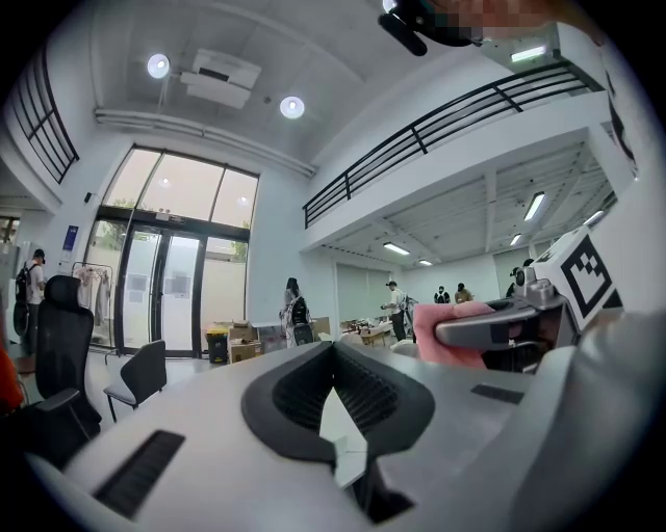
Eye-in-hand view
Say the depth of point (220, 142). 9.2 feet
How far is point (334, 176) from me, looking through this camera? 11.8 feet
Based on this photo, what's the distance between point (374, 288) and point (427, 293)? 8.5 feet
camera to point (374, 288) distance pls 19.3 feet
